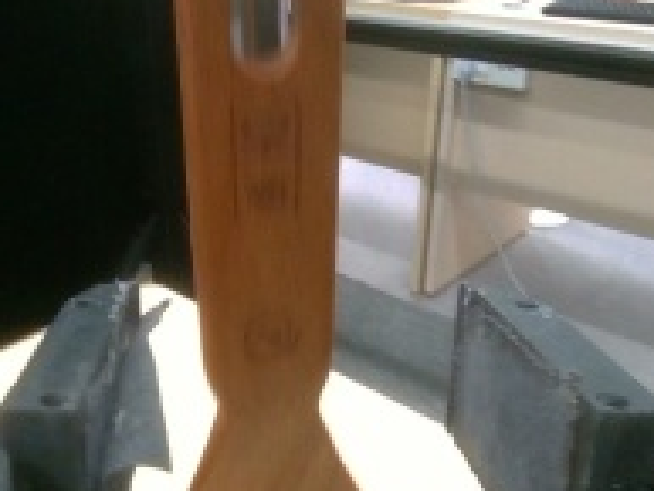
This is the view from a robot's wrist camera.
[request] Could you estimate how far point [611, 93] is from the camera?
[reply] 145.3 cm.
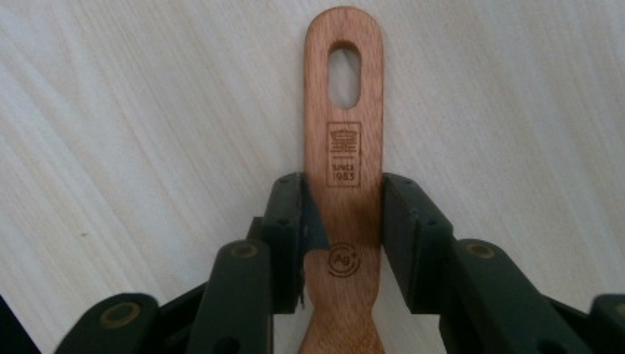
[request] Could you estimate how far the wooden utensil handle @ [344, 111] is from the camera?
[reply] 8.7 cm.
